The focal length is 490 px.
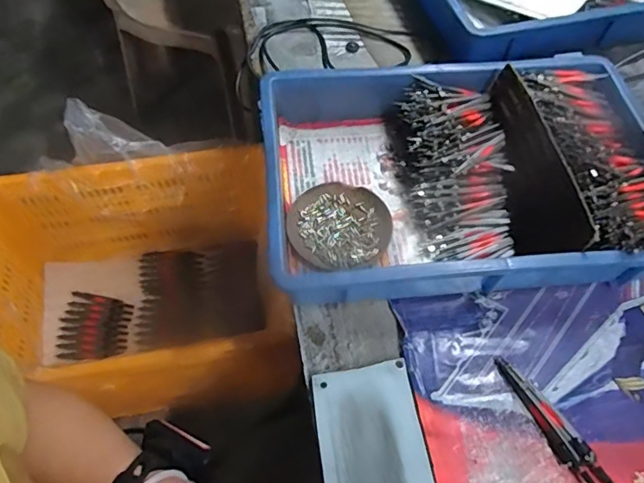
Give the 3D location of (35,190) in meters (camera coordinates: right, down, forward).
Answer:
(-0.468, -0.083, 0.802)

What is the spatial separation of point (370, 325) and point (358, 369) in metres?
0.048

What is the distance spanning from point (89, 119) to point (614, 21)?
771 millimetres

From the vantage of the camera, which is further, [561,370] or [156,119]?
[156,119]

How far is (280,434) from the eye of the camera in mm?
1136

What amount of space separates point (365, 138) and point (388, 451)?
1.233 ft

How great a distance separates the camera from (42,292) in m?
0.932

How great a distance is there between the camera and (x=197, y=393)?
0.790 metres

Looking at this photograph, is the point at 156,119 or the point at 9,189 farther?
the point at 156,119

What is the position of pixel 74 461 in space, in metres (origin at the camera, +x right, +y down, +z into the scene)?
(-0.188, 0.167, 0.374)

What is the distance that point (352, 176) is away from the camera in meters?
0.608

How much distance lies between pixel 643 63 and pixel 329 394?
64.7 cm

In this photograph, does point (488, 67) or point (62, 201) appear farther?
point (62, 201)

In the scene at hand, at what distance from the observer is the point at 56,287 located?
94.7 centimetres

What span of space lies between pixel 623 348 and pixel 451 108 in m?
0.319

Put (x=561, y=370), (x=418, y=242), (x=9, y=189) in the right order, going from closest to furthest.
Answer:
(x=561, y=370), (x=418, y=242), (x=9, y=189)

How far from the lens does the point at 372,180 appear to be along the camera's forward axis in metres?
0.607

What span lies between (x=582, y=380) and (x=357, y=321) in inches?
8.92

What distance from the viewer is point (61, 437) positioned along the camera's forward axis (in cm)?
38.0

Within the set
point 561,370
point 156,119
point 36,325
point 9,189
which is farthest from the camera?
point 156,119

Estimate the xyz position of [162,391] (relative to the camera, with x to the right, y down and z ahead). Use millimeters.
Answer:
(-235, 221, 726)

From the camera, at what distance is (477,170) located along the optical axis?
0.566 meters

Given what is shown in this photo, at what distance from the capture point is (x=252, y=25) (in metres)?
0.760
